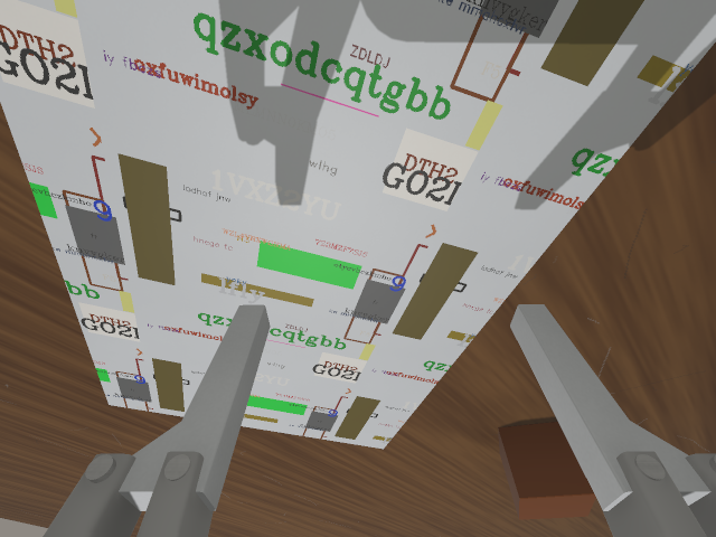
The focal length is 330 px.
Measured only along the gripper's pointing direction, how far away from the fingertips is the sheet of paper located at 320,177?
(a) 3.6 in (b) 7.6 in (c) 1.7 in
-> c
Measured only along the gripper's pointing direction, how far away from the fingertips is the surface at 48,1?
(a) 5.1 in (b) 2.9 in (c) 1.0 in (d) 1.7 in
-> d
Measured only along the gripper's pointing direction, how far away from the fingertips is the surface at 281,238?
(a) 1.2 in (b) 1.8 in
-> b
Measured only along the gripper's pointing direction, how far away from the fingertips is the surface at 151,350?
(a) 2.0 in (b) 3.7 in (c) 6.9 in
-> a
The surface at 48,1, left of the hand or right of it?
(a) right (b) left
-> b
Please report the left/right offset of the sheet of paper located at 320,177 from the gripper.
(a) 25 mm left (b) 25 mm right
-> a
